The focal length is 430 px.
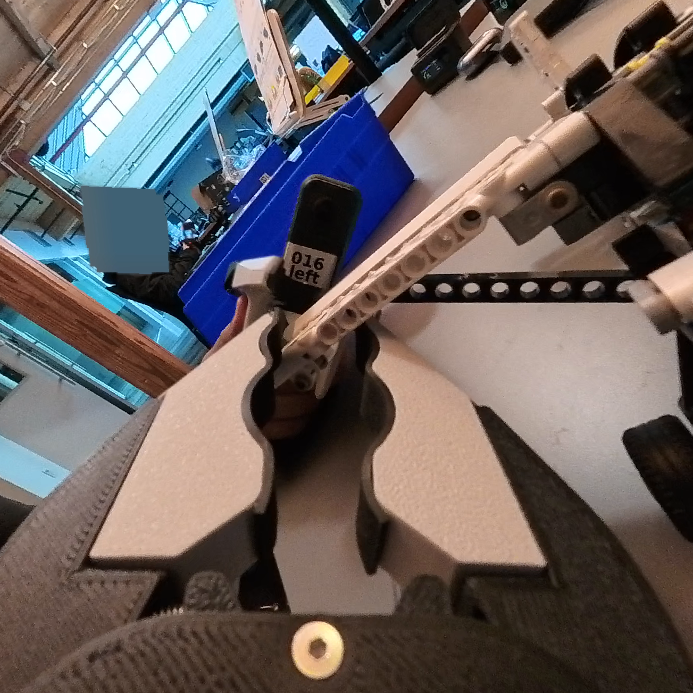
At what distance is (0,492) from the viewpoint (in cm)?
321.9

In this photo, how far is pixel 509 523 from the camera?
70 mm

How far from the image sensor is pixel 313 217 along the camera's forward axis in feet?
0.999

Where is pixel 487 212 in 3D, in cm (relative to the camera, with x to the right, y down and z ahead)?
(3.1, -3.0, 9.9)

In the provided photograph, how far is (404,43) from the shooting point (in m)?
3.354

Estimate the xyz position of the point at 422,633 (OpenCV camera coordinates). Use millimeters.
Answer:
(9, 35, 51)

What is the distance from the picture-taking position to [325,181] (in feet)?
0.973

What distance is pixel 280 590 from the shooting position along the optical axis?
0.228m

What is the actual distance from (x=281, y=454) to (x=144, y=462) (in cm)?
23.6

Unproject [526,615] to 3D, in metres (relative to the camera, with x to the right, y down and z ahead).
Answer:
(0.024, 0.036, 0.058)

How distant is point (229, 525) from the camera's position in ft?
0.217

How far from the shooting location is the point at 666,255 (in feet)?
0.321

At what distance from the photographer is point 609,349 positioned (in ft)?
0.565
